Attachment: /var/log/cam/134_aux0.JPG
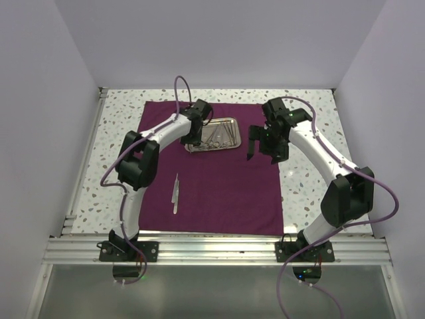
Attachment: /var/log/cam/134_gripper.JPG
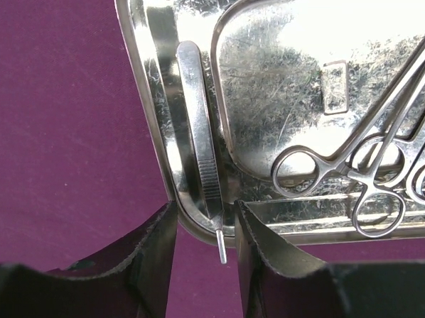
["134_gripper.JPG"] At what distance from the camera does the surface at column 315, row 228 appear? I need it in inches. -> I'd say 6.3 inches.
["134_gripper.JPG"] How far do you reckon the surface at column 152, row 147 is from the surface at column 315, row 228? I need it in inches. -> Roughly 4.2 inches in a straight line.
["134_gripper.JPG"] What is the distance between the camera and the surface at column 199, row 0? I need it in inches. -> I'd say 5.0 inches.
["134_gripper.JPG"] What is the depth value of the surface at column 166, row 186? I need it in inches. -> Somewhere near 6.4 inches.
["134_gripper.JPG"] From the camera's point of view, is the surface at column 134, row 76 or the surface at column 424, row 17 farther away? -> That's the surface at column 134, row 76.
